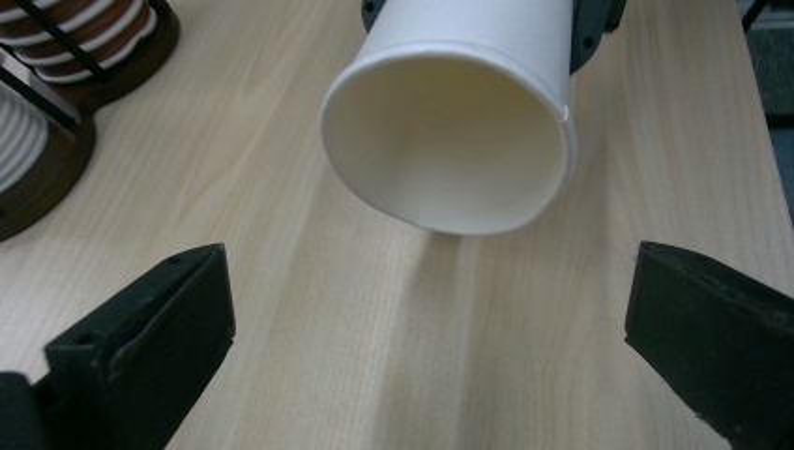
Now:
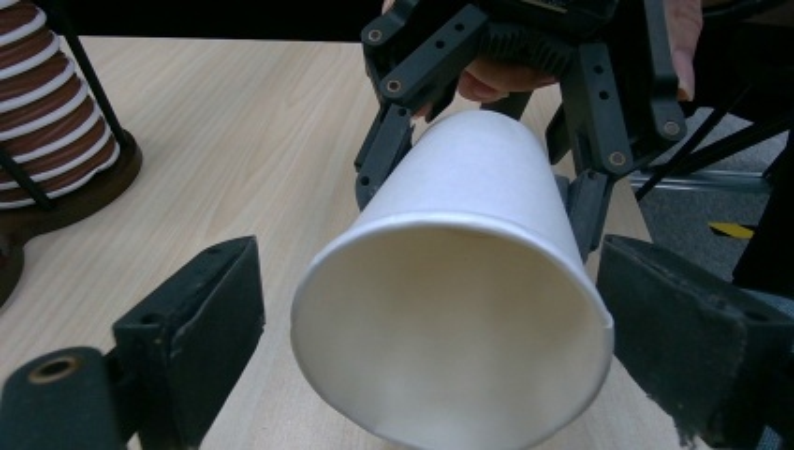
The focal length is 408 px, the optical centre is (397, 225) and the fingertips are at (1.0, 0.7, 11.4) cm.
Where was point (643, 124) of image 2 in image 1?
out of view
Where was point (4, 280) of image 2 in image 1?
[83, 145]
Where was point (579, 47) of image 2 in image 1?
out of view
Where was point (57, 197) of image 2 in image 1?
[110, 67]
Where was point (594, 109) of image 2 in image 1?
out of view
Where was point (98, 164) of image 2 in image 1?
[138, 30]
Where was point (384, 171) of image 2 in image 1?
out of view
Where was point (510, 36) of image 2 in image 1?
out of view
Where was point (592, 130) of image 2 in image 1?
out of view
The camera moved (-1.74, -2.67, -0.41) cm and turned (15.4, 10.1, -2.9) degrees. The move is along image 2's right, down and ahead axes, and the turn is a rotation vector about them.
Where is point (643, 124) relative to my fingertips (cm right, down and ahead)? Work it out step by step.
In image 1: out of view, so can't triangulate
Depth by eye ≈ 13.8 cm
Right of the camera = (x - centre x) × depth / focal length = (643 - 397) × 13.8 / 408 = 8.3 cm
Down from the camera = (y - centre y) × depth / focal length = (124 - 225) × 13.8 / 408 = -3.4 cm
Offset = (right, down, depth) - fingertips = (8.3, -3.4, 13.8) - (1.0, 0.7, 11.4) = (7.3, -4.1, 2.4) cm
Between the fingers? no
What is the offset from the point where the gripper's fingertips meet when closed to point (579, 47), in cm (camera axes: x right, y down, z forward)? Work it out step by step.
In image 1: out of view, so can't triangulate
Depth by eye ≈ 14.1 cm
Right of the camera = (x - centre x) × depth / focal length = (579 - 397) × 14.1 / 408 = 6.3 cm
Down from the camera = (y - centre y) × depth / focal length = (47 - 225) × 14.1 / 408 = -6.2 cm
Offset = (right, down, depth) - fingertips = (6.3, -6.2, 14.1) - (1.0, 0.7, 11.4) = (5.3, -6.9, 2.7) cm
Between the fingers? no
